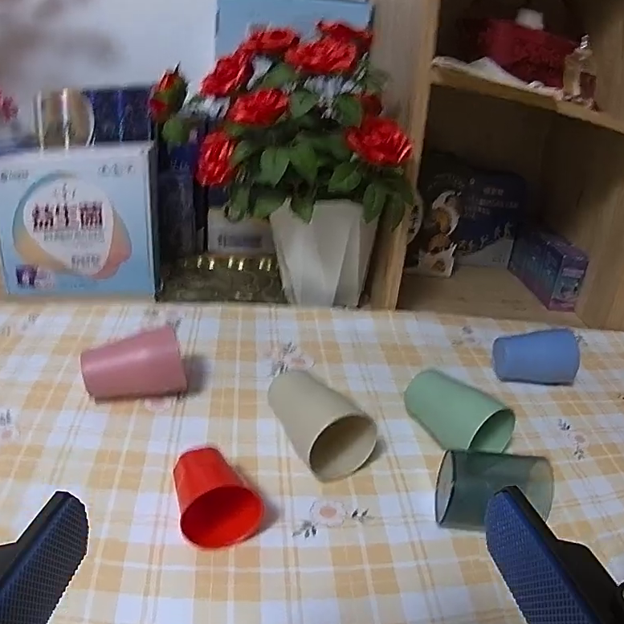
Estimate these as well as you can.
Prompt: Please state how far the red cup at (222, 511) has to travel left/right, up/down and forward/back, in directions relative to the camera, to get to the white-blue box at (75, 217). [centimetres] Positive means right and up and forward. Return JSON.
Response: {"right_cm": -27.0, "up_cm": 33.6, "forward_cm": 30.9}

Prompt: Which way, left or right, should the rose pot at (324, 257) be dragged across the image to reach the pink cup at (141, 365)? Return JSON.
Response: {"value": "left"}

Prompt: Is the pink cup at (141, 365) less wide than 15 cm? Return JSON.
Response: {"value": true}

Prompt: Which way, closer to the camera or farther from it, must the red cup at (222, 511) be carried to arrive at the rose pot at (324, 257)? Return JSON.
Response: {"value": "farther"}

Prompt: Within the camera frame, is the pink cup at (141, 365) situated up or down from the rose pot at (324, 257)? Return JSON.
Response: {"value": "down"}

